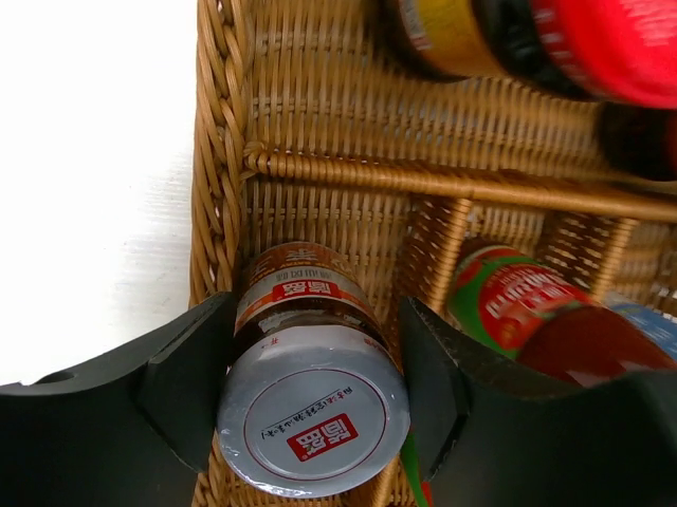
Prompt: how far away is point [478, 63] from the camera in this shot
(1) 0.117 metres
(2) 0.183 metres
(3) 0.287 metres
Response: 1

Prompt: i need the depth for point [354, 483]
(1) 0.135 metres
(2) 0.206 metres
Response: 1

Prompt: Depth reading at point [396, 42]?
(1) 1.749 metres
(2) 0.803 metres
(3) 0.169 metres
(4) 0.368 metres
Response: 3

